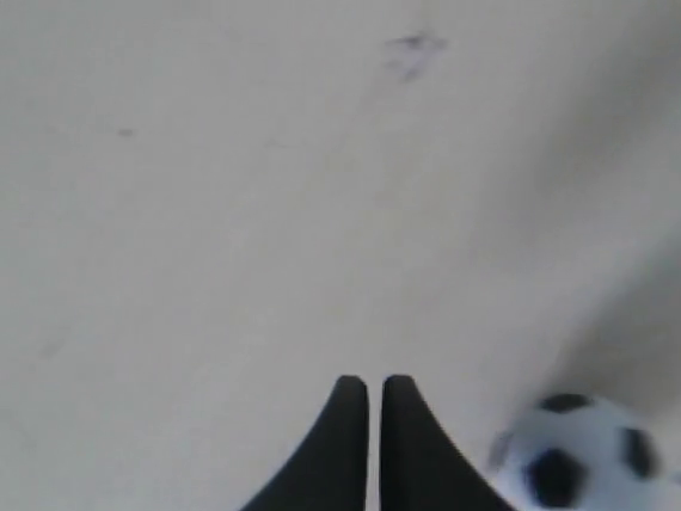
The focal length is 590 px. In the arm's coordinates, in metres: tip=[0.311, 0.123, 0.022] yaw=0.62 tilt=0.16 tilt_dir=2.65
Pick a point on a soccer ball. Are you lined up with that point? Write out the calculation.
Soccer ball: at (580, 474)
Where the gripper would land: (384, 366)
Offset right in the picture ≈ 0.039 m
Offset up in the picture ≈ -0.007 m
Picture right, in the arm's axes = (cos(yaw), sin(yaw)) = (cos(0.62), sin(0.62)) = (0.814, 0.581)
Picture up, in the arm's axes = (-sin(yaw), cos(yaw)) = (-0.581, 0.814)
Move = offset right · picture right + offset up · picture up = 0.039 · (0.814, 0.581) + (-0.007) · (-0.581, 0.814) = (0.036, 0.017) m
New position = tip + move = (0.311, 0.123) + (0.036, 0.017) = (0.347, 0.140) m
Length of the move = √(0.036² + 0.017²) = 0.040 m
Lined up (within 0.02 m)? 0.040 ≥ 0.02, so no
